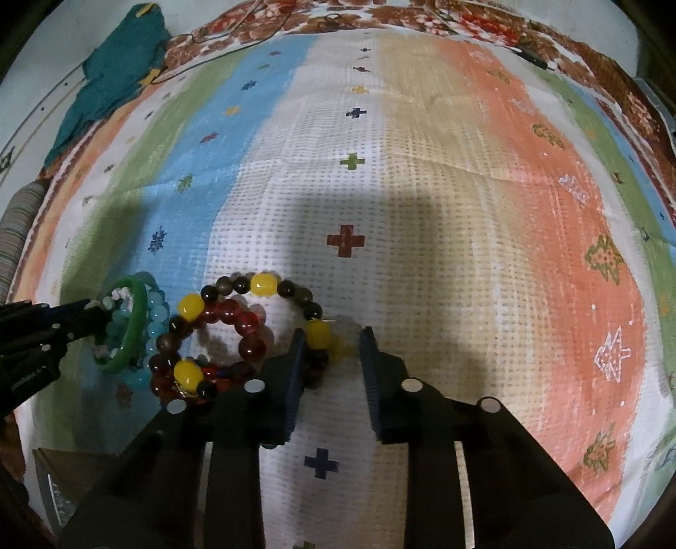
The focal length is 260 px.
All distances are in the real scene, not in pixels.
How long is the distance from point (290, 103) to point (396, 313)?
21.5cm

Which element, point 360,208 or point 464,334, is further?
point 360,208

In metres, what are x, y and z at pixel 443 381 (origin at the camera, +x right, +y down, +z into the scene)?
(0.049, 0.048, 0.105)

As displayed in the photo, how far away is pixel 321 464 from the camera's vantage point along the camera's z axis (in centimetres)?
9.5

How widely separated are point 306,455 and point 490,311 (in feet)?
0.370

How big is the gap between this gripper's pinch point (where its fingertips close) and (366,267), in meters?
0.043

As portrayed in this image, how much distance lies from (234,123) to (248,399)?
0.242 meters

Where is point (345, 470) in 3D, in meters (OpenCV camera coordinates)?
(0.004, 0.088, 0.093)

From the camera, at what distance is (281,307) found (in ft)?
0.420

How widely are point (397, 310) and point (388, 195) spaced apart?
0.068m

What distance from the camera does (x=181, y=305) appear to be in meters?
0.124

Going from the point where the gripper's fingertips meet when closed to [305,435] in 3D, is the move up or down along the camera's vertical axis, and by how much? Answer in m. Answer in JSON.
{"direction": "down", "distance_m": 0.036}

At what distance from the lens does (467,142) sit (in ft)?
0.528

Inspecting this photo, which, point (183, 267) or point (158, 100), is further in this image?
point (158, 100)

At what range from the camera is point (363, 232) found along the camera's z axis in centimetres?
13.8

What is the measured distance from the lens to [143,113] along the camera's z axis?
0.926ft

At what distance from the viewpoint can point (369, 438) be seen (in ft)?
0.323

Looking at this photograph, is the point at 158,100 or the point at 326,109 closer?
the point at 326,109

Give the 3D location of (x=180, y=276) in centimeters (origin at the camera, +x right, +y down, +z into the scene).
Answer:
(-10.0, 0.0, 14.5)

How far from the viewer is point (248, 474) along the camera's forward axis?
45mm

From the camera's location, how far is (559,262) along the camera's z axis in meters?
0.118

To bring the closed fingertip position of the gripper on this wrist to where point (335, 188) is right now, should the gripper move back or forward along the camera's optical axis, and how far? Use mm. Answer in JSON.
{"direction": "forward", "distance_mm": 23}

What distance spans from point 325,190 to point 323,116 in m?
0.088

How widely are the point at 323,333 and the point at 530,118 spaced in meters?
0.291

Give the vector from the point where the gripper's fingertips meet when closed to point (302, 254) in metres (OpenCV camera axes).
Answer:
(-0.019, -0.048, 0.008)

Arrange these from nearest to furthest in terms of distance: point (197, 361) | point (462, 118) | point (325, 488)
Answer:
point (325, 488), point (197, 361), point (462, 118)

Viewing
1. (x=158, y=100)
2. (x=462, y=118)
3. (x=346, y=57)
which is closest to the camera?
(x=462, y=118)
